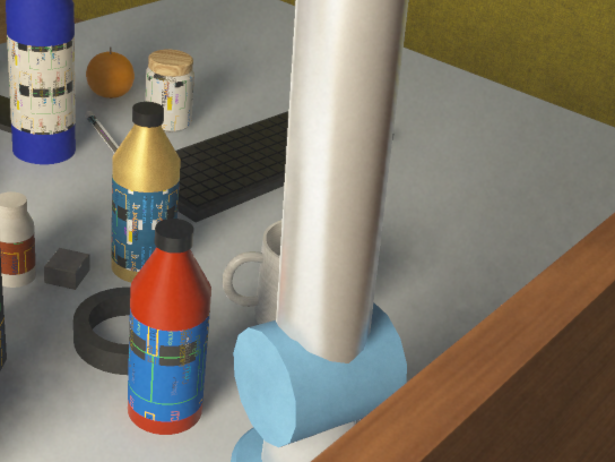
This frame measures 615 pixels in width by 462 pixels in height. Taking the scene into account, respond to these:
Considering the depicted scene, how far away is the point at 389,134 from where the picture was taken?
2.109 feet

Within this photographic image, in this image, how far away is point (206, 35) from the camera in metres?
1.631

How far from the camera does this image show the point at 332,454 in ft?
0.843

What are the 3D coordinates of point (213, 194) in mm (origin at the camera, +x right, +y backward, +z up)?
(-109, -1168, 42)

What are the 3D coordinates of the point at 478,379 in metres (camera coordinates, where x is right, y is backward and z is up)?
(0.049, -0.290, -0.043)

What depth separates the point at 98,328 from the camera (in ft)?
3.144

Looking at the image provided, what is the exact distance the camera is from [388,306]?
3.438 feet

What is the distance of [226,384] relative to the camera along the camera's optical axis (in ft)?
2.992

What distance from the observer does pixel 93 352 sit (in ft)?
2.958

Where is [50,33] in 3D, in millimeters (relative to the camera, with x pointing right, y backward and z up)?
(-288, -1134, 221)

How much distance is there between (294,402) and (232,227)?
485mm

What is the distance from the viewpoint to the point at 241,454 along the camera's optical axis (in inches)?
31.07

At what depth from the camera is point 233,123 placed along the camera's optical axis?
1370 millimetres
